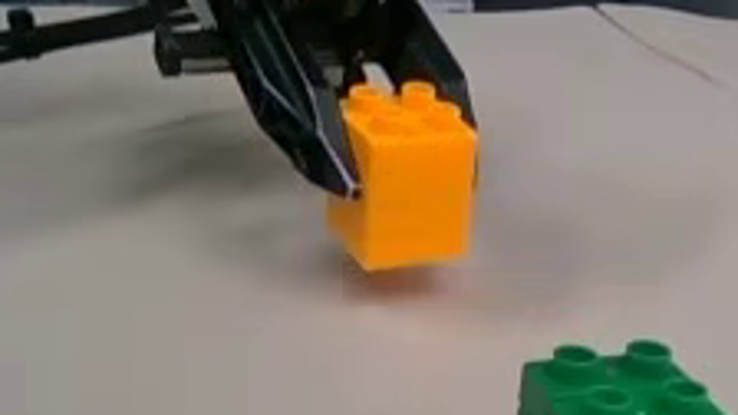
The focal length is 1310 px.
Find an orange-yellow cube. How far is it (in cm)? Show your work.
Pixel: (416, 149)
Endpoints: (395, 267), (411, 84)
Size in pixels = √((411 - 395)² + (267 - 84)²) = 184 px
Physical size ≈ 5.0 cm
Distance = focal length · physical size / size in pixels = 1310 · 5.0 / 184 = 35.6 cm
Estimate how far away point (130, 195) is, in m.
0.412
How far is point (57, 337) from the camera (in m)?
0.322
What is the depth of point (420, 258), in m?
0.359
